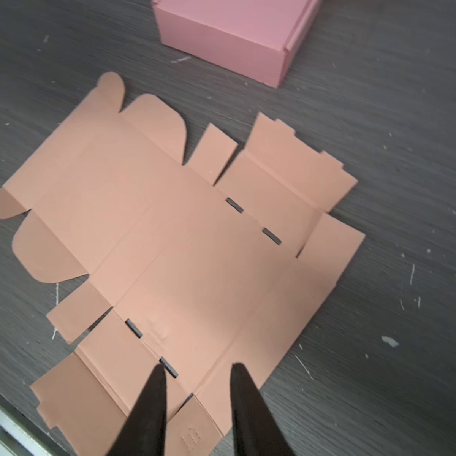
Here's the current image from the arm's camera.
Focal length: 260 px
Horizontal side of the fingertips where the paper box near 214,266 appears: right
Best lateral move for the gripper to clear the pink box near 247,35: left.
Vertical direction in the photo, the pink box near 247,35 to the paper box near 214,266: down.
